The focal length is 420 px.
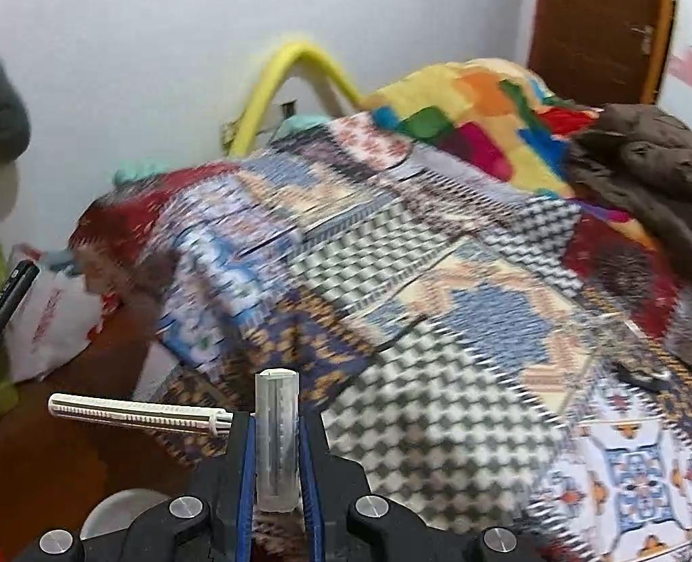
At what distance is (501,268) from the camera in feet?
1.67

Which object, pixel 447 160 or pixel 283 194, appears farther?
pixel 447 160

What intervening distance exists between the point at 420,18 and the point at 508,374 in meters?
1.81

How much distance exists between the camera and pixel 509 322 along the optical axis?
43.7 centimetres

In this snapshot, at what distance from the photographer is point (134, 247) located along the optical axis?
481mm

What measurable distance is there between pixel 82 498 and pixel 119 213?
1.899 feet

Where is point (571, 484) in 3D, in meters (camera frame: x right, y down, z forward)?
(0.209, 0.168, 0.299)

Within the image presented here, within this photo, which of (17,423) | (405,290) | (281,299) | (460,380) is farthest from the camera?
(17,423)

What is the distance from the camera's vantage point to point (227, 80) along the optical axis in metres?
1.17

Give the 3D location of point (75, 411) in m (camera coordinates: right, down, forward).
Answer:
(-0.104, 0.050, 0.132)

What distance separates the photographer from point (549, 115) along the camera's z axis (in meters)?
0.88

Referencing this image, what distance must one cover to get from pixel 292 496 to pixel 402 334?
0.984ft

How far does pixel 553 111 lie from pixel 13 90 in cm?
123.2

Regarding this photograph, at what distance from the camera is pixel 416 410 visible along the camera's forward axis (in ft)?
1.14

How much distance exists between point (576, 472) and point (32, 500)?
930mm

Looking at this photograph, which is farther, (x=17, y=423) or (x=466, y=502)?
(x=17, y=423)

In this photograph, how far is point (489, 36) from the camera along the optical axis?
6.948ft

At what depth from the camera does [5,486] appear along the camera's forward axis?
58.2 cm

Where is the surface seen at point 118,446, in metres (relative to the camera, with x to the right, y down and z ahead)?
(-0.462, 0.340, 0.716)

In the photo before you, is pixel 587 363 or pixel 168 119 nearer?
pixel 587 363

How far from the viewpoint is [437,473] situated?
325 millimetres

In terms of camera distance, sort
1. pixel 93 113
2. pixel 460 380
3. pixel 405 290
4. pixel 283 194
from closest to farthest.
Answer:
pixel 460 380 → pixel 405 290 → pixel 283 194 → pixel 93 113

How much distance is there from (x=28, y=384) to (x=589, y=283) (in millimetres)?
1199
